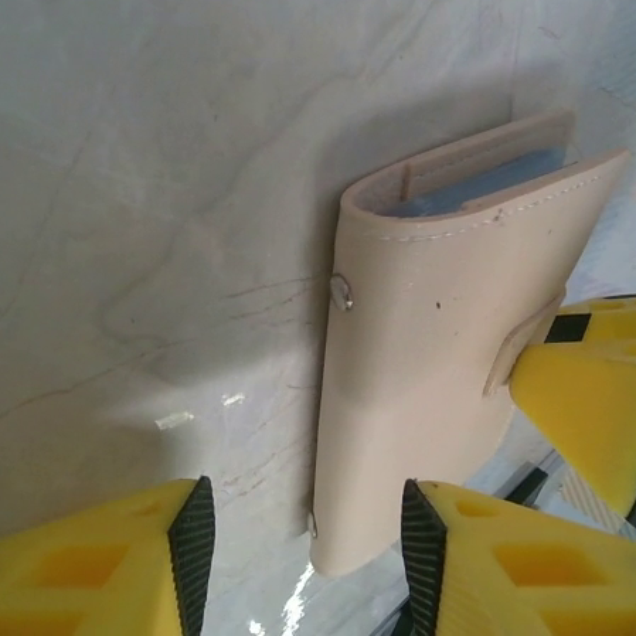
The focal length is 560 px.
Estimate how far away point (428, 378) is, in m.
0.115
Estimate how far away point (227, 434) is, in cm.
10.1
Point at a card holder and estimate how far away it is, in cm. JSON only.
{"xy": [442, 295], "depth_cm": 10.0}
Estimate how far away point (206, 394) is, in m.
0.091
